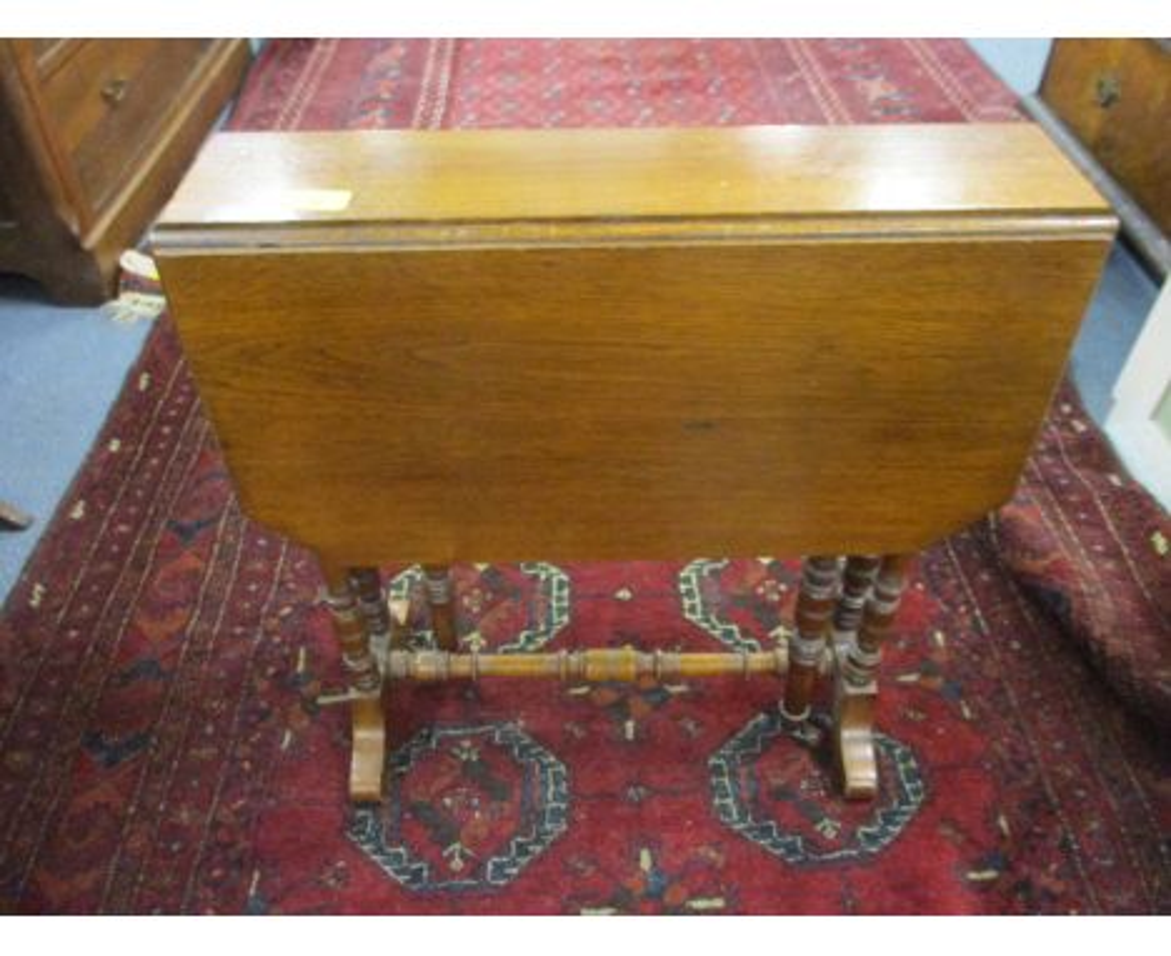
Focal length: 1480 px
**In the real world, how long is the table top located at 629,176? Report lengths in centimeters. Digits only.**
75.1

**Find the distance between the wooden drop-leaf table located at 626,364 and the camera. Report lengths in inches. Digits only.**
49.1

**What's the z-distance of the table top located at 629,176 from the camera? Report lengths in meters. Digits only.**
1.243

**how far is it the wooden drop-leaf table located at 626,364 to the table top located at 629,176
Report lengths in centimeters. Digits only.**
15.7

